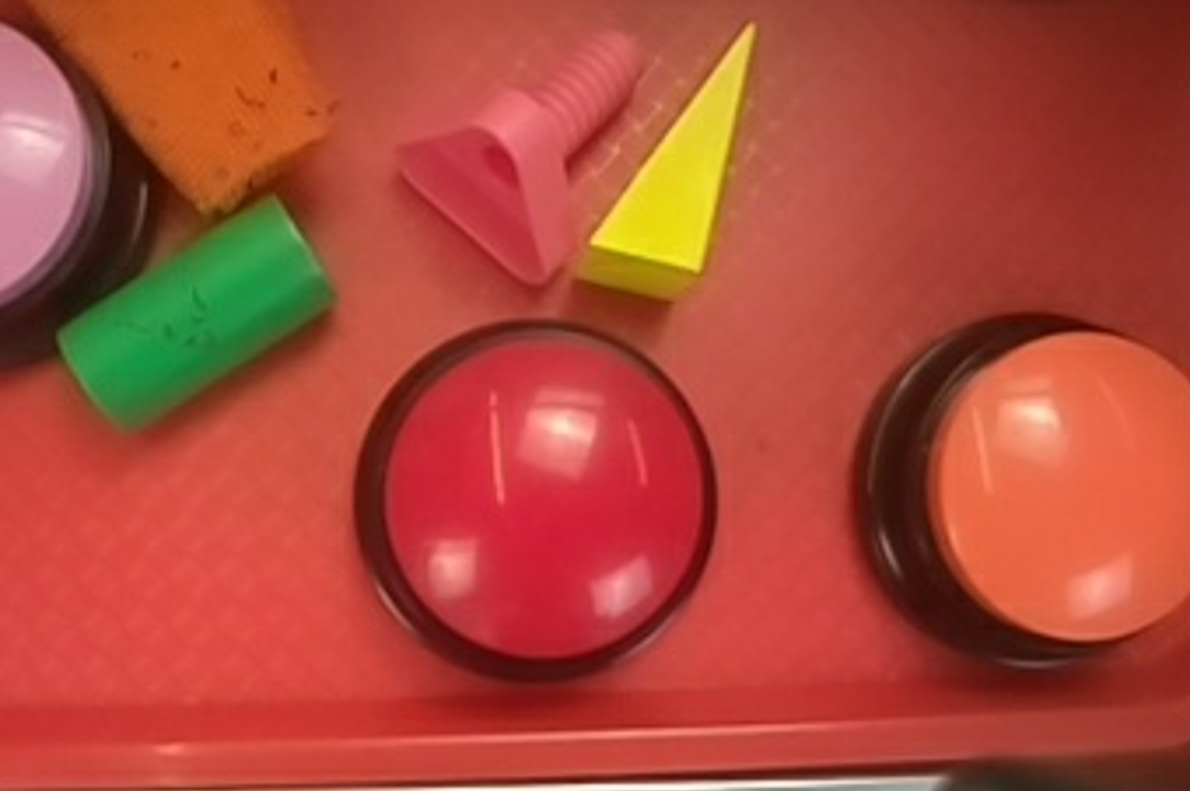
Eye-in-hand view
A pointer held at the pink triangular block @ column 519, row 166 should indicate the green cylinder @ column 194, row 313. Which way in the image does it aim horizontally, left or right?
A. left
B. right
A. left
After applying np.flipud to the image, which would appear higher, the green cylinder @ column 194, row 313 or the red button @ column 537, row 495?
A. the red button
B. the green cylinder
A. the red button
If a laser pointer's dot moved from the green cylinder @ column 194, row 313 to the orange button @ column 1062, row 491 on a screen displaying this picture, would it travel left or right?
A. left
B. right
B. right
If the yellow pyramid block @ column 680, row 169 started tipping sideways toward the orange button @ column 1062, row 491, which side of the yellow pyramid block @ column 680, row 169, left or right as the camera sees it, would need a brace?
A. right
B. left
A. right
